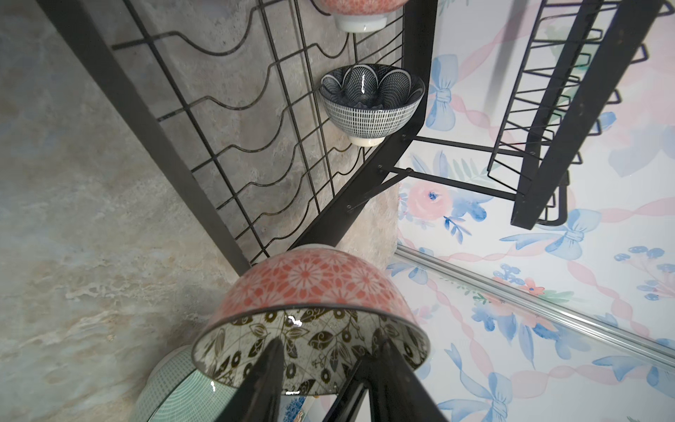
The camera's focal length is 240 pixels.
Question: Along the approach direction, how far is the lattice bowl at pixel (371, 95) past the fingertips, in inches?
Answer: 10.2

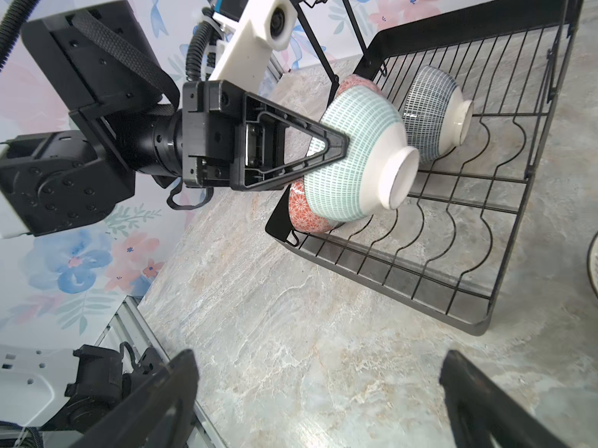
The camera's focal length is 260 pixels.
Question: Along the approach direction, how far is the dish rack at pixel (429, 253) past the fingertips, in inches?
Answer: 8.1

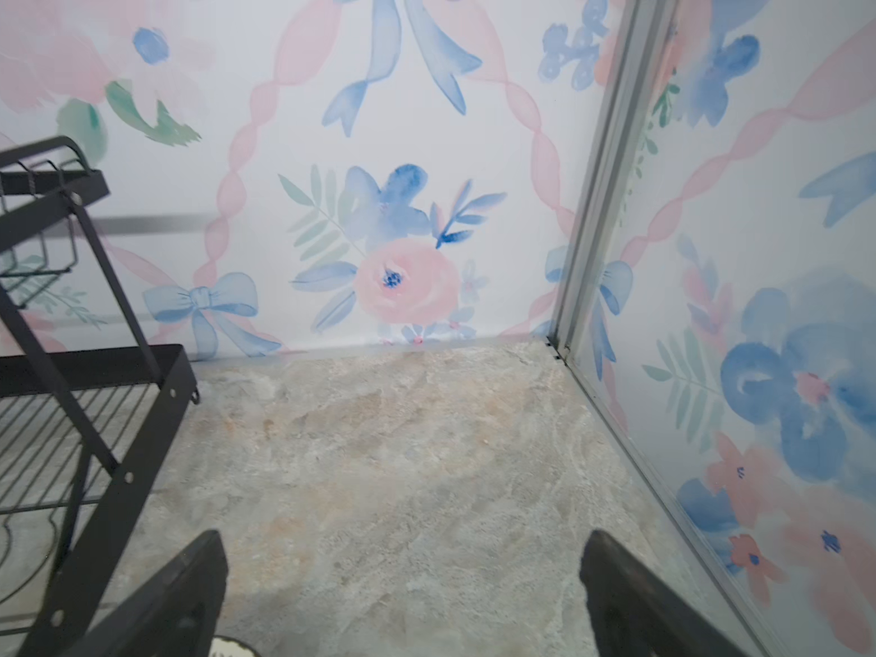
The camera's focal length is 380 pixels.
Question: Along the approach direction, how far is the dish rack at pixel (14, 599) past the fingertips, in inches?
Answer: 4.3

